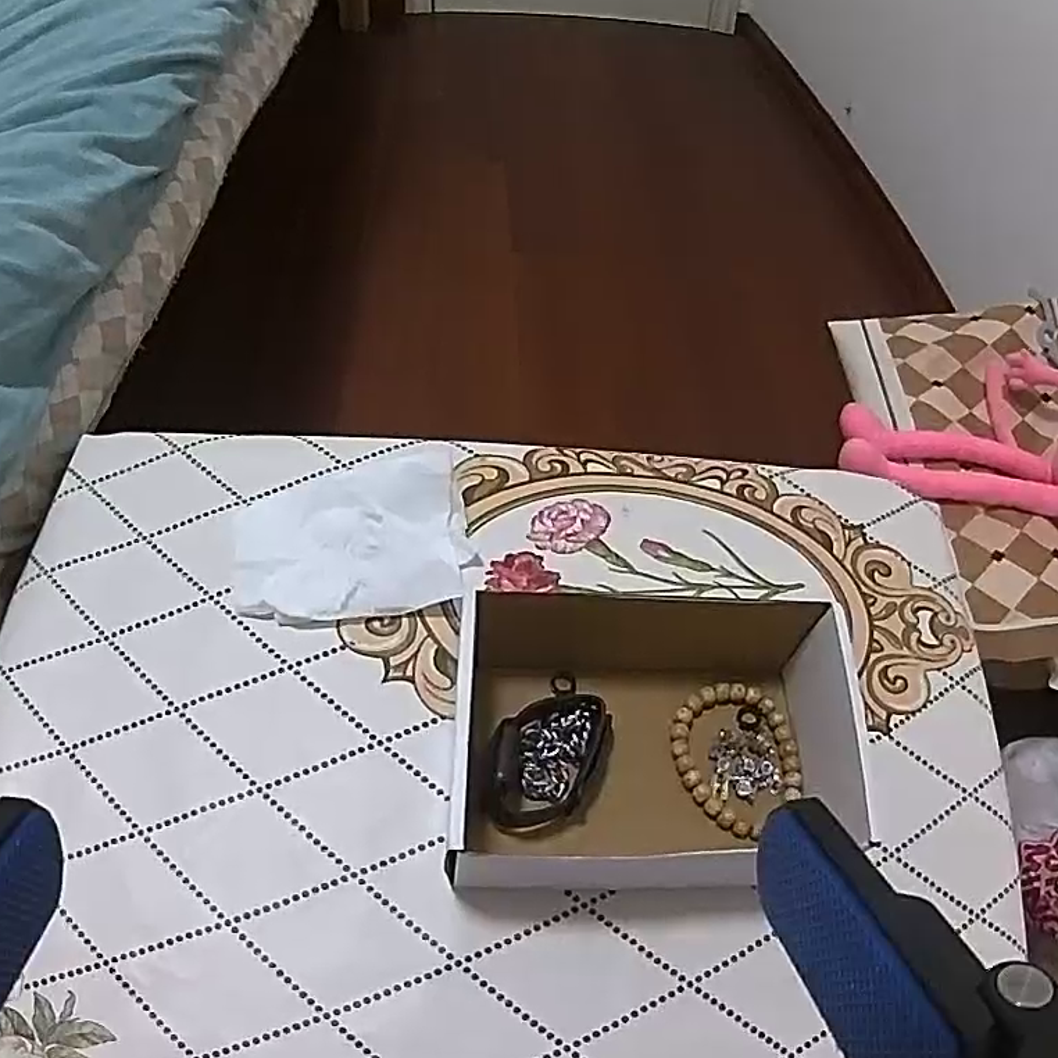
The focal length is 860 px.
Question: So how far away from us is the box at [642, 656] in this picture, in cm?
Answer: 41 centimetres.

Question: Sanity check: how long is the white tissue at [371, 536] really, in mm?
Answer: 131 millimetres.

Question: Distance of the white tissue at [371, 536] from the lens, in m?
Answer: 0.47 metres.

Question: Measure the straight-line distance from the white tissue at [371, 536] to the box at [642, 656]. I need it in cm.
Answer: 16 centimetres.

